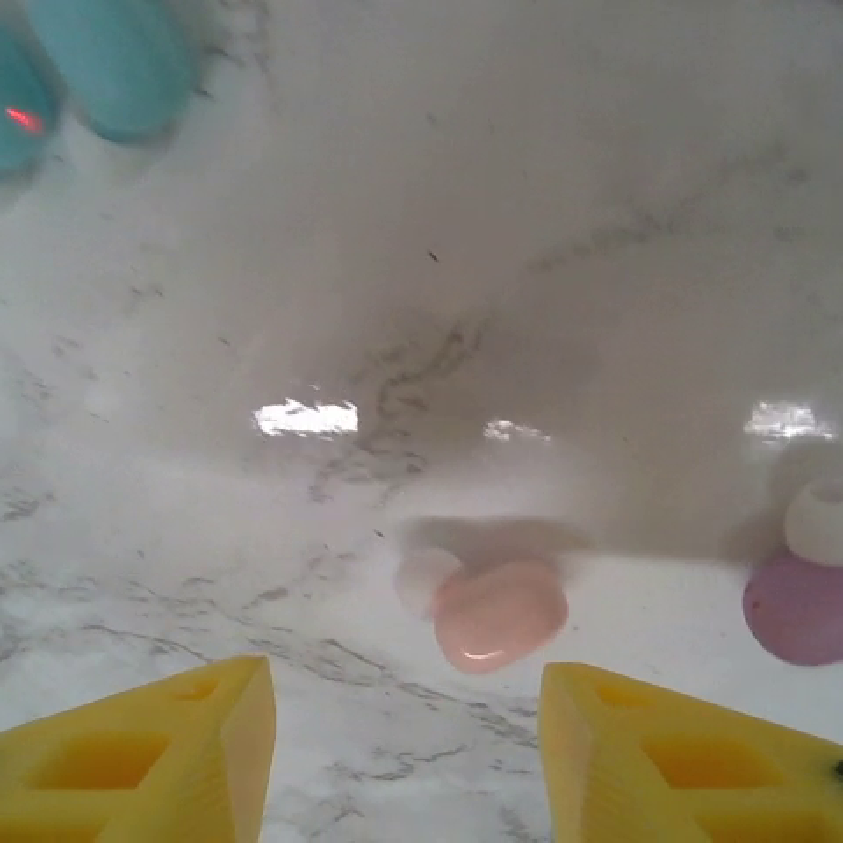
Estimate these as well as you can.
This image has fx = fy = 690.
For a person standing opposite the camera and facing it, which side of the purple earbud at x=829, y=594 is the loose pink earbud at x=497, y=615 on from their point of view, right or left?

right

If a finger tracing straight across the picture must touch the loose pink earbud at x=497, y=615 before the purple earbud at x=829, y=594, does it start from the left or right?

left

